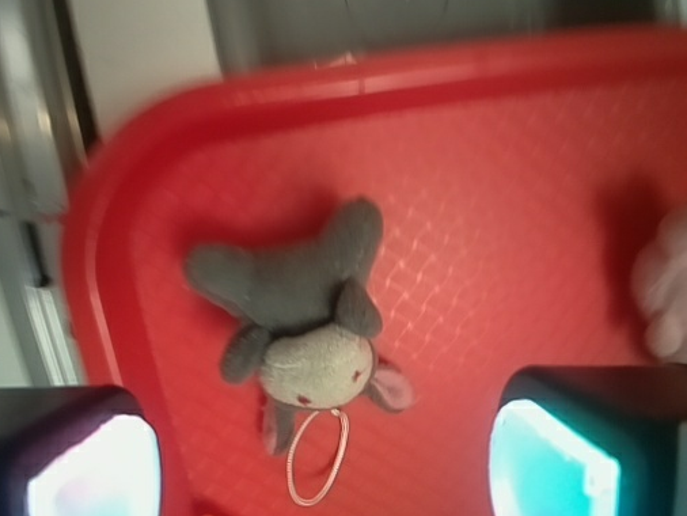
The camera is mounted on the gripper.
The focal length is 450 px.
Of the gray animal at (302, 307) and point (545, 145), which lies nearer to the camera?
That would be the gray animal at (302, 307).
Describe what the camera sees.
A small gray plush animal with a pale face and a string loop lies in a red tray between the gripper tips, with part of a pale object at the right edge.
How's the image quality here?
It's a bit soft and blurry, with the gripper tips blown out to bright white and cyan.
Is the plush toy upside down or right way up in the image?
Upside down, head toward the bottom
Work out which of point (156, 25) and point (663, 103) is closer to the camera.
Point (156, 25), by the look of it.
